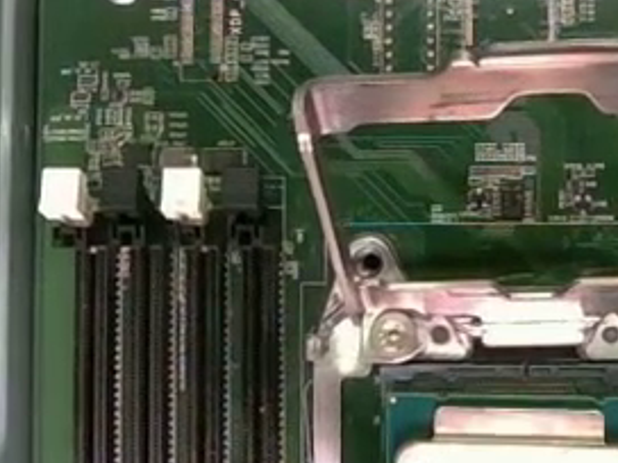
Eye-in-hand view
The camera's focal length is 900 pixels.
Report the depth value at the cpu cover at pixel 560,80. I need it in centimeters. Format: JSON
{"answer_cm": 16}

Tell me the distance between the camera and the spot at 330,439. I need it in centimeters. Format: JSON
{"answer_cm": 16}

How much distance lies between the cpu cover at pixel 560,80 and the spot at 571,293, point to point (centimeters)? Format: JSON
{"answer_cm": 4}

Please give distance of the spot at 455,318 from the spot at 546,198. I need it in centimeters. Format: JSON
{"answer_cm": 3}

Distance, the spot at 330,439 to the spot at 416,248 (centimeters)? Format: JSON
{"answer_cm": 4}

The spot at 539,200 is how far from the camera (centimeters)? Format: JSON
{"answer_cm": 16}

